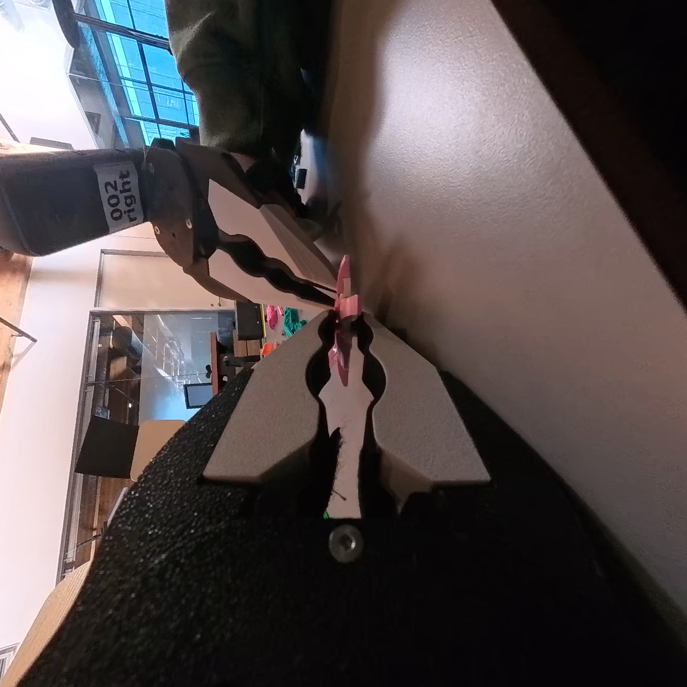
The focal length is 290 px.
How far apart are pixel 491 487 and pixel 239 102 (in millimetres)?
263

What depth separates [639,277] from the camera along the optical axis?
0.176 feet

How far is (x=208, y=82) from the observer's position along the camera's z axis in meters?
0.193

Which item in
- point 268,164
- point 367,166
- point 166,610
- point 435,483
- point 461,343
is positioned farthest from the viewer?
point 268,164

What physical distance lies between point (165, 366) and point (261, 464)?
4447mm

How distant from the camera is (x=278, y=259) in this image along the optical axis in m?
0.164

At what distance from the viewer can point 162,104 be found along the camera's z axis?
4.739 metres

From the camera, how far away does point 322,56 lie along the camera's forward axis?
0.211 meters

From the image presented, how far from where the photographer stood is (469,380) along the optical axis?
0.094 meters

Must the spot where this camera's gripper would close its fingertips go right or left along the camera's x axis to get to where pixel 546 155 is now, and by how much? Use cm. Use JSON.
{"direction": "right", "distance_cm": 4.8}

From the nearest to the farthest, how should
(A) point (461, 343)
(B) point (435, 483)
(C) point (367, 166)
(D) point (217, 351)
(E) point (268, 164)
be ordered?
(B) point (435, 483) < (A) point (461, 343) < (C) point (367, 166) < (E) point (268, 164) < (D) point (217, 351)

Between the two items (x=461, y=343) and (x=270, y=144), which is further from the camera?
(x=270, y=144)

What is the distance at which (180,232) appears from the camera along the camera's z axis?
197 millimetres

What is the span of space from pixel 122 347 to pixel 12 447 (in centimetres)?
138.7

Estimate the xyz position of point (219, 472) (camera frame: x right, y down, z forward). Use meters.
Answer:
(-0.028, 0.029, 0.065)

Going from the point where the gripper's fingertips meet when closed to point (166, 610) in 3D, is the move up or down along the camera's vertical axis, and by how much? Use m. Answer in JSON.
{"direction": "down", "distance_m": 0.054}

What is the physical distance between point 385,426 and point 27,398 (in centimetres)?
468.9

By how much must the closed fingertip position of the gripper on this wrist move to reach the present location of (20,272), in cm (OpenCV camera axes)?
(-392.2, -84.6, 334.4)

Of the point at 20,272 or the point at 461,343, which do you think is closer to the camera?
the point at 461,343

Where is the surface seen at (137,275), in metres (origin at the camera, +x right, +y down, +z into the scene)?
(-2.922, -0.967, 4.090)

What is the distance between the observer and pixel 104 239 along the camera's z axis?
13.321 ft

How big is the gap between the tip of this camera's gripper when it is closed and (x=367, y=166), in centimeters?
8.0

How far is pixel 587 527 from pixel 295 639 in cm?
6.5

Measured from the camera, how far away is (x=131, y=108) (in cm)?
462.7

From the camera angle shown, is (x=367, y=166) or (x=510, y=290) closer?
(x=510, y=290)

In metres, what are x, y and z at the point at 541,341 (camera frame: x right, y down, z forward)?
(0.049, 0.000, 0.071)

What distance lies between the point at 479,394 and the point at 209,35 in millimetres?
257
